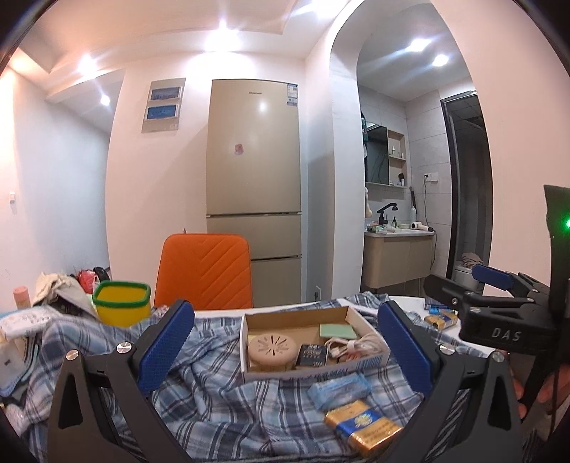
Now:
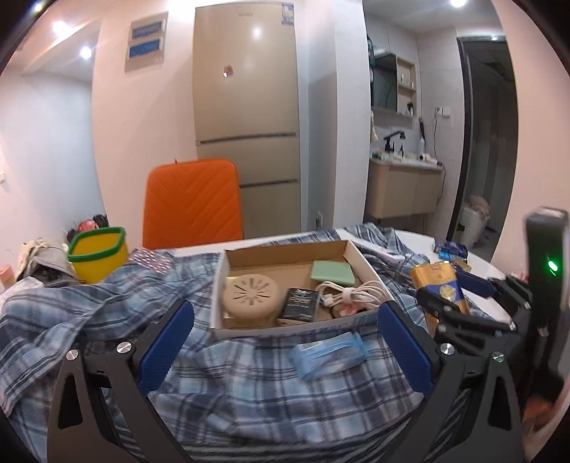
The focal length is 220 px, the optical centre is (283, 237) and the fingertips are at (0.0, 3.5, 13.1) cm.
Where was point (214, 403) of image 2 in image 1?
[247, 429]
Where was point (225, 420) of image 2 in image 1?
[257, 442]
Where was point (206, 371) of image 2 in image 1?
[238, 405]
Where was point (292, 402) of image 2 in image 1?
[313, 426]
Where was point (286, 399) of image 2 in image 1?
[307, 424]
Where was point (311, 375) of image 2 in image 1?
[326, 406]
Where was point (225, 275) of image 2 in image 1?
[246, 334]
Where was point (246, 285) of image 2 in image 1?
[267, 340]
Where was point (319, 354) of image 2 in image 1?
[332, 388]
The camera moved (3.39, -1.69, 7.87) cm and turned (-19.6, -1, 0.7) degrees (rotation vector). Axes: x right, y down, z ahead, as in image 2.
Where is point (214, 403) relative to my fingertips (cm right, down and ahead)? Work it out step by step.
Match in image 1: (247, 429)
Lens distortion: too large to triangulate
Depth by eye ~ 16.4 cm
Right of the camera ~ -6.9 cm
Down from the camera ~ 16.5 cm
From the fingertips = (right, down, depth) - fingertips = (-6.9, 16.5, 16.4) - (0.0, 3.5, 13.1) = (-6.9, 13.0, 3.3) cm
Between the fingers? no
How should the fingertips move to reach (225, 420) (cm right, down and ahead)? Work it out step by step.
Match in image 1: (257, 442)
Lens distortion: too large to triangulate
Depth by eye ~ 15.2 cm
Right of the camera ~ -5.7 cm
Down from the camera ~ 17.8 cm
From the fingertips = (right, down, depth) - fingertips = (-5.7, 17.8, 15.2) - (0.0, 3.5, 13.1) = (-5.7, 14.3, 2.1) cm
Between the fingers? no
